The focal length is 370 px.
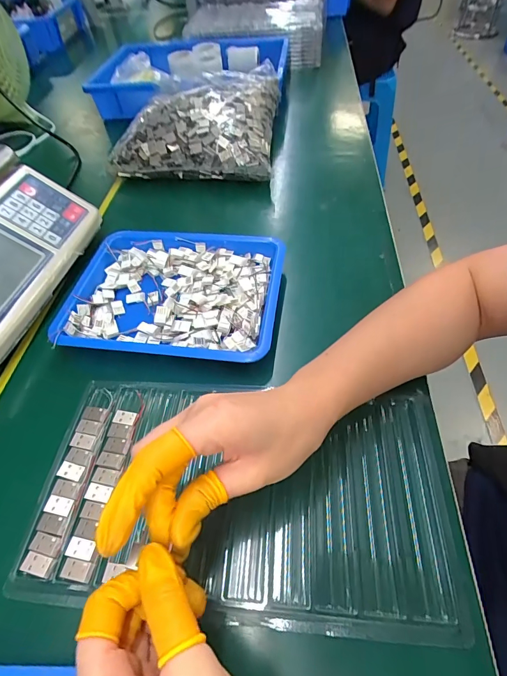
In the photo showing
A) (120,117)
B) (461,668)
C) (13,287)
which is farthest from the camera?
(120,117)

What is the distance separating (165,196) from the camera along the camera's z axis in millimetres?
571

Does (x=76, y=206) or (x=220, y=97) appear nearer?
(x=76, y=206)

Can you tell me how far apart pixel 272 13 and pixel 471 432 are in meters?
1.166

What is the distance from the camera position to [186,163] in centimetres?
51.3

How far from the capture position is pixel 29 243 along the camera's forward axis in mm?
392

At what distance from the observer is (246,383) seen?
1.089 ft

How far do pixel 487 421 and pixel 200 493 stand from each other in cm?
117.6

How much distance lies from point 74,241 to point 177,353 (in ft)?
0.673

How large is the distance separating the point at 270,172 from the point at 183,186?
139mm

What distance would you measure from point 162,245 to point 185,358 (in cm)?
17.2

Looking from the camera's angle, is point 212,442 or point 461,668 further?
point 461,668

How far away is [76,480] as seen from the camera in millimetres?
280

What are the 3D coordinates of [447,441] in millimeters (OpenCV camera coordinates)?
(569, 304, 1075)

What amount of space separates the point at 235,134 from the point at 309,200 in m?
0.135

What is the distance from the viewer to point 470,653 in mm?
210

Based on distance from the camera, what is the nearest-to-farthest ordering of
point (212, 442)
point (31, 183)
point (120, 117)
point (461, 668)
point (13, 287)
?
point (212, 442) < point (461, 668) < point (13, 287) < point (31, 183) < point (120, 117)

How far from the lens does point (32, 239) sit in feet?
1.297

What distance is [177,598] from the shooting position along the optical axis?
16.1cm

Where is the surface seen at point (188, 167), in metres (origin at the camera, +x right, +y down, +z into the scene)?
(-0.091, -0.240, 0.516)

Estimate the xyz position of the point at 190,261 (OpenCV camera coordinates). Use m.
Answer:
(-0.071, -0.086, 0.414)

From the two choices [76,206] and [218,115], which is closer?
[76,206]

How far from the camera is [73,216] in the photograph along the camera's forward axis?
43.5 cm
